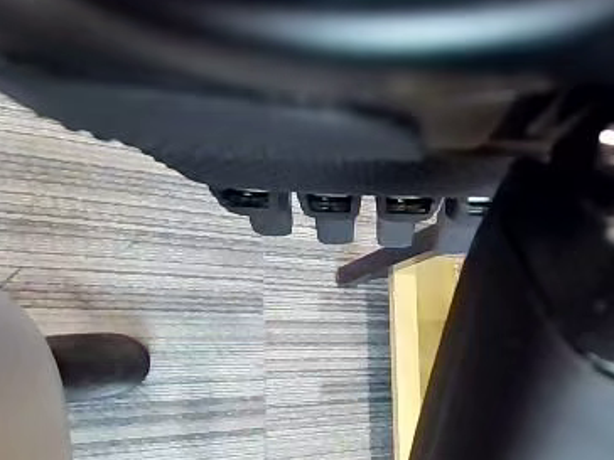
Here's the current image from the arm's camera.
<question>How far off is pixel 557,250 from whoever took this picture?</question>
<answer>Approximately 40 mm.</answer>
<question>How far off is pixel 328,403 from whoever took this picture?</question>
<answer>Approximately 619 mm.</answer>
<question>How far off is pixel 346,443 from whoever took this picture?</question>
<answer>Approximately 617 mm.</answer>
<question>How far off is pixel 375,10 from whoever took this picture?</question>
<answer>Approximately 44 mm.</answer>
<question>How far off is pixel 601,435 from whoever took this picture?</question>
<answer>Approximately 36 mm.</answer>
